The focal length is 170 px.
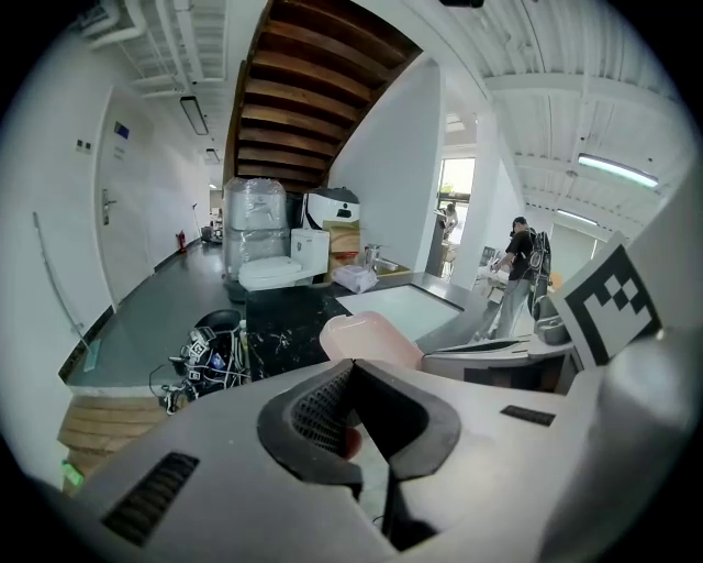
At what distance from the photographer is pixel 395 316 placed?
506 millimetres

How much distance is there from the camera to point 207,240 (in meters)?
3.640

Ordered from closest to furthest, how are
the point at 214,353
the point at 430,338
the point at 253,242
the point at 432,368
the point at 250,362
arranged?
1. the point at 432,368
2. the point at 250,362
3. the point at 430,338
4. the point at 214,353
5. the point at 253,242

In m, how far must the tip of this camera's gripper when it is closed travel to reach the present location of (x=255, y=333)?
0.331

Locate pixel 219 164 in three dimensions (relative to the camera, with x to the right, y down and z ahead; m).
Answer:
(-3.608, -3.073, 3.213)

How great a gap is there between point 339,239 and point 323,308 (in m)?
0.985

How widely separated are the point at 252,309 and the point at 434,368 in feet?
1.509

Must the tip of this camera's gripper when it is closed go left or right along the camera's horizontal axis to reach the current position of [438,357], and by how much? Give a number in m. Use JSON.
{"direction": "right", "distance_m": 0.070}

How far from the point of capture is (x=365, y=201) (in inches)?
66.52

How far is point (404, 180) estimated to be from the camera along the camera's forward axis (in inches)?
50.87

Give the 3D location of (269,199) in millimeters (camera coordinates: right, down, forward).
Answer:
(-701, -662, 1233)

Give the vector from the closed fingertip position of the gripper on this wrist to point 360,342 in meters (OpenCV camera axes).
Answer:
(0.000, 0.012, 0.052)

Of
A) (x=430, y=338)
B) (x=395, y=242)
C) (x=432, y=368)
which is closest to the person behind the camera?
(x=432, y=368)

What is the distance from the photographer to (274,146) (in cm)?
157.1

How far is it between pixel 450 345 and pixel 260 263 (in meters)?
1.290

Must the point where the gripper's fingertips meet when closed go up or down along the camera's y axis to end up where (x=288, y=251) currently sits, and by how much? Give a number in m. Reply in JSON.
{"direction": "up", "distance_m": 0.309}

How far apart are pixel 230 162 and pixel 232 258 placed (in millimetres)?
1336

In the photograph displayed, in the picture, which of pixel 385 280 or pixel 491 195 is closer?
pixel 385 280

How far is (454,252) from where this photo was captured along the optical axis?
2.299 meters

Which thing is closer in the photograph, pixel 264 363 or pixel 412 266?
pixel 264 363

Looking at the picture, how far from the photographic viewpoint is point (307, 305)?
1.603 feet

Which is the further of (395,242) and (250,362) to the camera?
(395,242)

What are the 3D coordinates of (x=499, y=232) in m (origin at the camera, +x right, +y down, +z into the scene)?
(3.727, -1.171, 3.360)

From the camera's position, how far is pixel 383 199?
58.86 inches

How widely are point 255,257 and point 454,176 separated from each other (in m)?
4.610

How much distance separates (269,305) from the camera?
0.457 metres

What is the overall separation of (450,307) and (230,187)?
5.555 feet
